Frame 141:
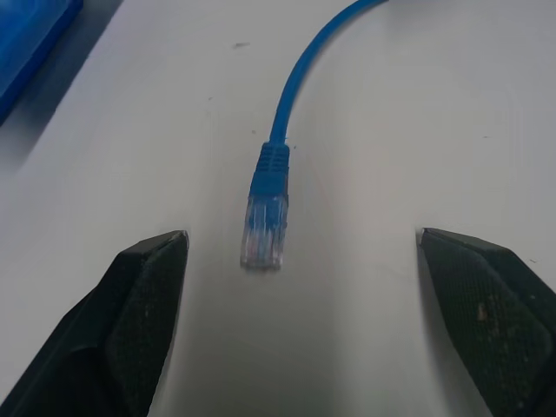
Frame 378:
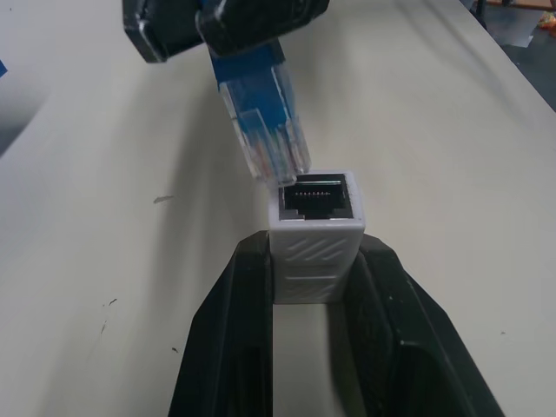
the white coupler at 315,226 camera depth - 7.3 centimeters
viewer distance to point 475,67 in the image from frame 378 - 18.3 centimeters
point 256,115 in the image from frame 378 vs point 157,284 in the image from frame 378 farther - Point 157,284 in the image from frame 378
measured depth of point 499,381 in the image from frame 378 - 8.3 centimeters
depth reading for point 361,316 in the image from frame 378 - 7.5 centimeters
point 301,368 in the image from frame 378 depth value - 8.3 centimeters
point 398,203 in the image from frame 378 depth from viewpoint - 11.8 centimeters
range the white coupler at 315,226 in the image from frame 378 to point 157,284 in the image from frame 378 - 5.4 centimeters
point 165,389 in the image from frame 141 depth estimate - 8.8 centimeters
